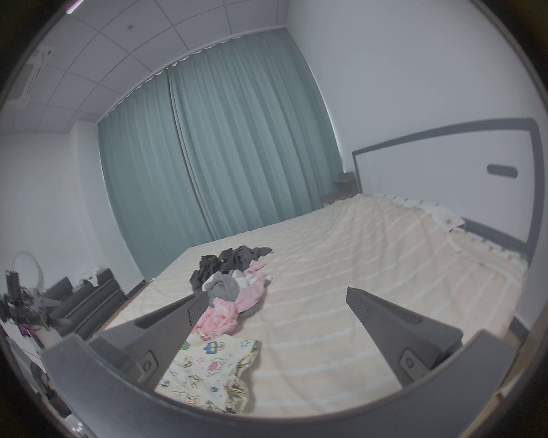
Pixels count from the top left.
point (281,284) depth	56 centimetres
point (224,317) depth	39 centimetres
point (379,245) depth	53 centimetres
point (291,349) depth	30 centimetres
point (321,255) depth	66 centimetres
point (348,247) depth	64 centimetres
